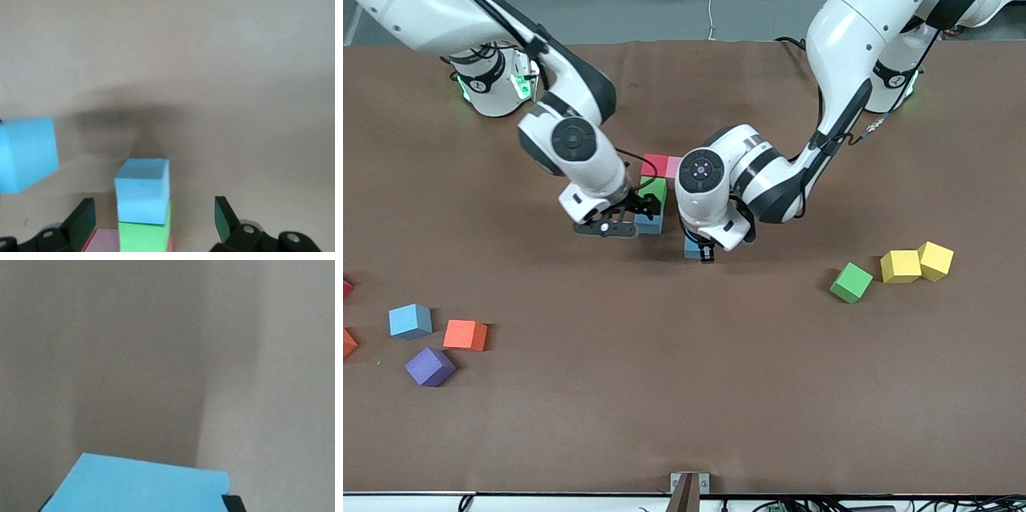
### Next: the point at column 173, row 281 or the point at column 103, row 488, which is closer to the camera?
point at column 103, row 488

### distance camera the point at column 274, row 505
Use inches.
9.4

### Is the point at column 85, row 471 more remote from the camera than the point at column 241, row 496? (yes/no)
No

### Tell me the distance from the camera to the point at column 235, row 262. Use inches.
8.7

### camera to the point at column 98, row 402 distance pls
Use inches.
9.4

### Next, the distance between the point at column 241, row 496 and the point at column 103, row 488. Use inches.
4.7

### Find the real distance, not the image one, between the point at column 85, row 471 and the point at column 173, row 281. Use inches.
4.6

